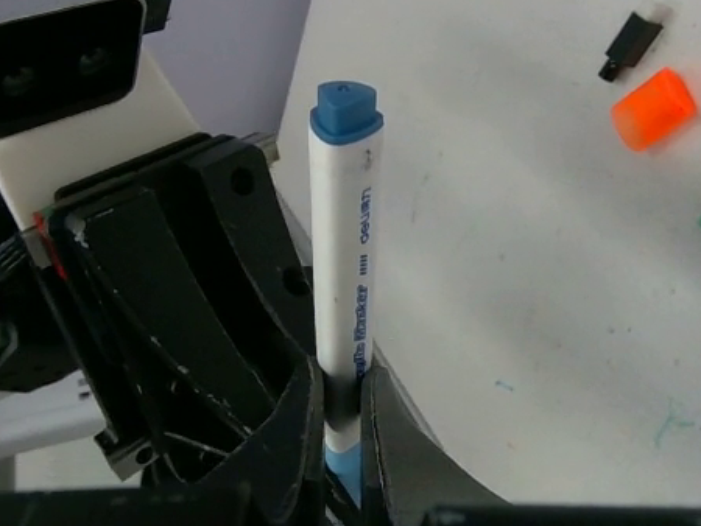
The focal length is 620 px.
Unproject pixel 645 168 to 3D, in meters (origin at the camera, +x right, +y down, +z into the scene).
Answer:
(0.142, -0.045, 0.292)

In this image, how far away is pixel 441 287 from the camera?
0.432 metres

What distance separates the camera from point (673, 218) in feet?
0.922

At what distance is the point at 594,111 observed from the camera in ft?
1.037

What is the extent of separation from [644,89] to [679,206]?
0.056 metres

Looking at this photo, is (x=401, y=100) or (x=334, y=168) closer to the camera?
(x=334, y=168)

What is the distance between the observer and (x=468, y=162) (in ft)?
1.324

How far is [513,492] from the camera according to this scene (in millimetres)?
379

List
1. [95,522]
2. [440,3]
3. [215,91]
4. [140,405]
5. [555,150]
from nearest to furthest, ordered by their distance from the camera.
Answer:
1. [95,522]
2. [140,405]
3. [555,150]
4. [440,3]
5. [215,91]

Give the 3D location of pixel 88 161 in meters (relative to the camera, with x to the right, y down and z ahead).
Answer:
(-0.071, -0.028, 0.165)

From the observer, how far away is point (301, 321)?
0.565 ft

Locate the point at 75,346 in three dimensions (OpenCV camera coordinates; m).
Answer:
(-0.081, 0.025, 0.180)

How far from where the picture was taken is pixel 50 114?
0.154m

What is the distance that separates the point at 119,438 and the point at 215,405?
58 millimetres

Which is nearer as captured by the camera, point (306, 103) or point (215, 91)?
point (306, 103)

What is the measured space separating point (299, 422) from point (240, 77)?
0.613 m

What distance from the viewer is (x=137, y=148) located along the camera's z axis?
173 mm

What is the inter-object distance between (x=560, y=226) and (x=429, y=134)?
0.447 ft

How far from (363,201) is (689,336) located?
0.228 metres

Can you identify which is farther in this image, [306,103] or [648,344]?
[306,103]

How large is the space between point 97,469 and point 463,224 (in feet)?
1.798

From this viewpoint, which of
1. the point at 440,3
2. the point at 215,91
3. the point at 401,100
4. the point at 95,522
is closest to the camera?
the point at 95,522

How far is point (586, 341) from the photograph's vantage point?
327mm
